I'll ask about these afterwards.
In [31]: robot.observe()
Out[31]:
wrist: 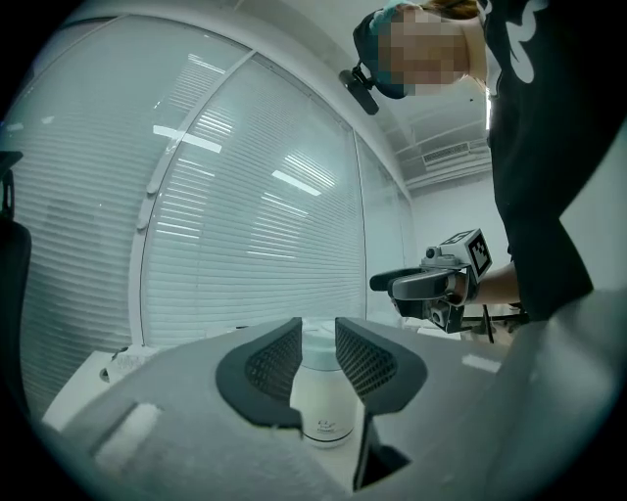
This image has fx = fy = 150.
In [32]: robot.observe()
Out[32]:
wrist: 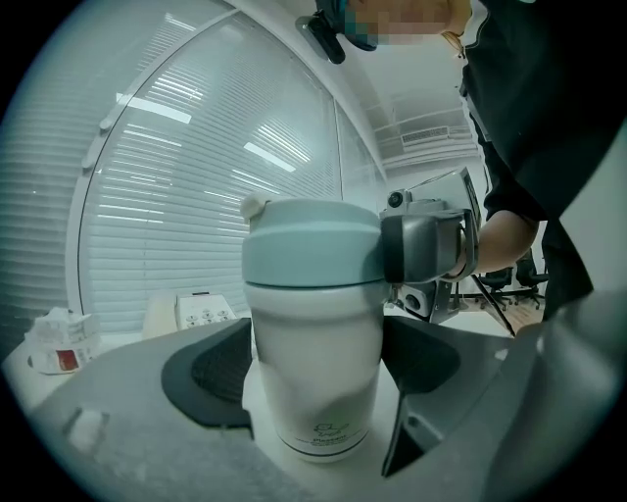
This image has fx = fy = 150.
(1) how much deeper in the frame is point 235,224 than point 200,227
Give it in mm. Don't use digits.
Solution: Eighty-two millimetres.
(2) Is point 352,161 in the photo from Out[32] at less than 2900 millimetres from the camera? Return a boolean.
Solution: True
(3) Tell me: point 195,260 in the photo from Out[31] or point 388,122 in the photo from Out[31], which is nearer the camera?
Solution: Point 195,260 in the photo from Out[31].
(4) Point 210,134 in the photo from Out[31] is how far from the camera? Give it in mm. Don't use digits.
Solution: Three hundred eighty-six millimetres.
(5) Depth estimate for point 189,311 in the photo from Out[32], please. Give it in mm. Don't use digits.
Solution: Two hundred twelve millimetres.
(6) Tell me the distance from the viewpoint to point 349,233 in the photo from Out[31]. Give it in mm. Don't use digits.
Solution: Nine hundred one millimetres.
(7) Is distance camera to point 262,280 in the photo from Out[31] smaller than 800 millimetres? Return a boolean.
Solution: True
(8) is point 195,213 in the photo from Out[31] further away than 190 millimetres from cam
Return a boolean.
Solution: True
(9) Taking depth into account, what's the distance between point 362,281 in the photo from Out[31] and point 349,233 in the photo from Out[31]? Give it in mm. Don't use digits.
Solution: Three hundred thirty-six millimetres.
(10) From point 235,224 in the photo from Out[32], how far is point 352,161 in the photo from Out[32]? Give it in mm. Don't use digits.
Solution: One thousand two hundred forty-two millimetres.
